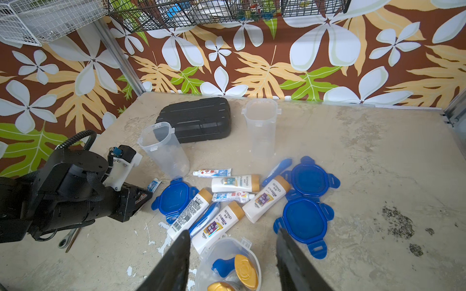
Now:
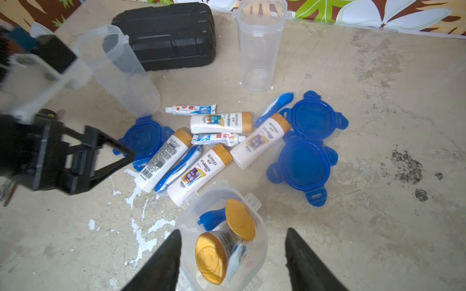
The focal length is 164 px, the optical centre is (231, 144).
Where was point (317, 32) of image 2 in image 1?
[308, 110]
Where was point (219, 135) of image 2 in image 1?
[233, 194]
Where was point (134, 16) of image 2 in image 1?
[175, 108]
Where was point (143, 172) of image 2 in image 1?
[174, 225]
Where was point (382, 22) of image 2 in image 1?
[360, 100]
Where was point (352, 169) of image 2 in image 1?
[347, 223]
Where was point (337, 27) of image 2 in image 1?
[324, 106]
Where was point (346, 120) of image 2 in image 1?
[338, 180]
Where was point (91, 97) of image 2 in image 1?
[138, 164]
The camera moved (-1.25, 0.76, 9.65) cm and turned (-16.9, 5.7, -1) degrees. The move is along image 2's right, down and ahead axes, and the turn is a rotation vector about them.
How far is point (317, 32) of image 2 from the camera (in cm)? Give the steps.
Same point in image 1: (308, 110)
Lens distortion: small, but non-square pixels can throw off triangulation
Depth by eye ≈ 41.9 cm
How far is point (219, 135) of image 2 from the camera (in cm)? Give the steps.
Same point in image 1: (233, 194)
Lens distortion: small
Without the rotation = (233, 194) rotated by (16.9, -5.7, 1) degrees = (216, 144)
Parallax in y = 144 - 135 = 9 px, too small to triangulate
Depth by eye ≈ 30.8 cm
